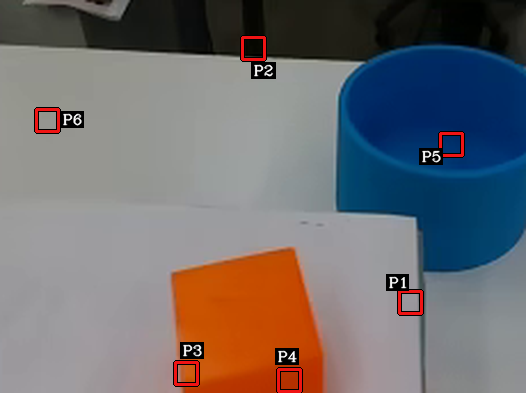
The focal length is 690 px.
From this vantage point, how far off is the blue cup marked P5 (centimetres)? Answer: 63.2 cm
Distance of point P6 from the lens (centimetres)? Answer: 70.7 cm
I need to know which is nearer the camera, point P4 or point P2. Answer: point P4
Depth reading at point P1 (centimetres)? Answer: 31.5 cm
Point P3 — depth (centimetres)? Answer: 24.5 cm
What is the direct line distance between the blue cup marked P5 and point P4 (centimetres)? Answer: 42.9 cm
